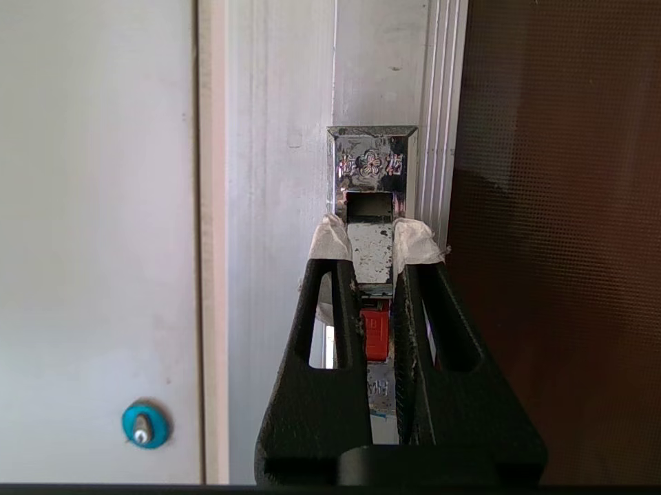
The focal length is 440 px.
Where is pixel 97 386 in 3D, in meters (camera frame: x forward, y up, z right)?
(0.439, -0.139, -0.233)

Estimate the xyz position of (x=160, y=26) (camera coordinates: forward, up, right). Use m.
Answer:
(0.361, 0.182, -0.140)

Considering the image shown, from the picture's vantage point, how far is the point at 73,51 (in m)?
0.378

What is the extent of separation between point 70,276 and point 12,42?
21.3 centimetres

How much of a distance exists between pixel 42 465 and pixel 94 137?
1.176 ft

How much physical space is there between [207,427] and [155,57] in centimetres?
34.5

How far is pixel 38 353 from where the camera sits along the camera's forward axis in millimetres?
444

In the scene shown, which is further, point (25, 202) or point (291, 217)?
point (25, 202)

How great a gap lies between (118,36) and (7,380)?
365 millimetres

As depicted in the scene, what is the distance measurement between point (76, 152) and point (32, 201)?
0.227ft

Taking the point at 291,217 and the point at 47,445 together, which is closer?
the point at 291,217

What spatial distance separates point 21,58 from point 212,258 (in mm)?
244

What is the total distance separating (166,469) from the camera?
44.6 cm

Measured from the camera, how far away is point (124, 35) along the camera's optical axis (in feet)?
1.206

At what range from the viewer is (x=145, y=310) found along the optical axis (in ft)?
1.362

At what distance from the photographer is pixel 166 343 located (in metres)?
0.418

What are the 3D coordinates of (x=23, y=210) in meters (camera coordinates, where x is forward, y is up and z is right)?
(0.417, 0.035, -0.292)

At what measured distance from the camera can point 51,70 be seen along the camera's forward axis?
384 mm

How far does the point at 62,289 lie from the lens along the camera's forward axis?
426 mm

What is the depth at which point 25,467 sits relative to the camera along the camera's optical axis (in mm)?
475
